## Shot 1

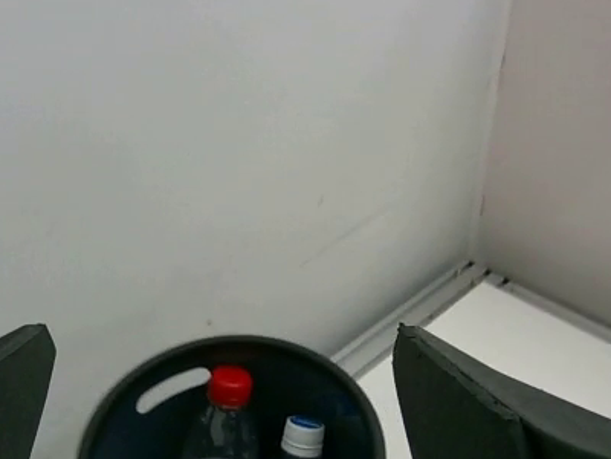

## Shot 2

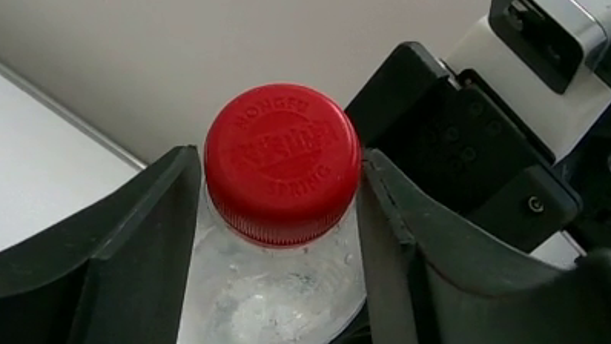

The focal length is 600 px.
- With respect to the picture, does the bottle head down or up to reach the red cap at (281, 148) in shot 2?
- up
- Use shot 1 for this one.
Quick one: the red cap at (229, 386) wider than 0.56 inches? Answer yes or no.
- yes
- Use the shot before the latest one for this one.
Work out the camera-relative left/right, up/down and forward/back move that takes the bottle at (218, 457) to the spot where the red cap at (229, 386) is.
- right 0.3 inches; up 2.2 inches; back 0.4 inches
